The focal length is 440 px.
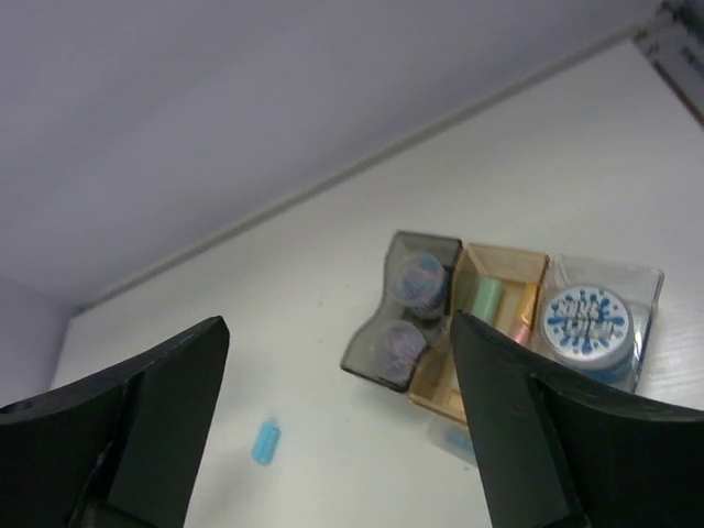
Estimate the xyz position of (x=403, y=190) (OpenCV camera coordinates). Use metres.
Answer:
(0.066, -0.103, 0.583)

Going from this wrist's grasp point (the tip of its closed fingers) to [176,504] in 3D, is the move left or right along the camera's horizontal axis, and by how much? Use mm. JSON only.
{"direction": "left", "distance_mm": 39}

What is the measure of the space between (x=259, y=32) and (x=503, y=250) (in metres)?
0.367

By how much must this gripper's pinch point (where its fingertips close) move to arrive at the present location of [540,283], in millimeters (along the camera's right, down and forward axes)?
(164, -6, 218)

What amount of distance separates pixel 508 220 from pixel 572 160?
3.73 inches

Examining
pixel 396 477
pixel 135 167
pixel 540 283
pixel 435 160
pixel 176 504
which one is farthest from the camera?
pixel 135 167

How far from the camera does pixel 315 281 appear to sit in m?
0.594

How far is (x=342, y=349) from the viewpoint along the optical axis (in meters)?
0.520

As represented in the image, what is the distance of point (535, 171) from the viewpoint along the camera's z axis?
0.490 metres

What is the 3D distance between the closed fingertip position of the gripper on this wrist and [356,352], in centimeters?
29.3

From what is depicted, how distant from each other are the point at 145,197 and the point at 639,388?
0.707m

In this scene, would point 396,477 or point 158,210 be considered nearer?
point 396,477

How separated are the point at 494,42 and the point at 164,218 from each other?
0.583 meters

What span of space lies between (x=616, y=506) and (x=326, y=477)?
444 millimetres

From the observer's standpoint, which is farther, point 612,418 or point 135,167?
point 135,167

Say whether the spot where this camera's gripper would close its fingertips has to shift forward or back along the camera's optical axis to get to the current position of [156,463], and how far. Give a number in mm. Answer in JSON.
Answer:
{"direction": "back", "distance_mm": 53}

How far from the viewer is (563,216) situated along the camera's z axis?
1.472 feet

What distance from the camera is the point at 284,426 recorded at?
1.690 ft

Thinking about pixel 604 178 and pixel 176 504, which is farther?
pixel 604 178

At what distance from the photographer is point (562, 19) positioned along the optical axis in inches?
19.98

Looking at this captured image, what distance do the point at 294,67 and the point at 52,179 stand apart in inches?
16.62

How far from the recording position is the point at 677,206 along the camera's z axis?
15.59 inches

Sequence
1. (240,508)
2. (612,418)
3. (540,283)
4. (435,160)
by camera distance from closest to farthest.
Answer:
(612,418), (540,283), (240,508), (435,160)

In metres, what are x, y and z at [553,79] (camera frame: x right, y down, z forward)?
(0.248, -0.233, 0.535)

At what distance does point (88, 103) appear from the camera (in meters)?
0.554

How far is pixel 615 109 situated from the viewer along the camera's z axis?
47.2 centimetres

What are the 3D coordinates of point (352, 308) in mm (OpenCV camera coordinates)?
(-2, 51, 540)
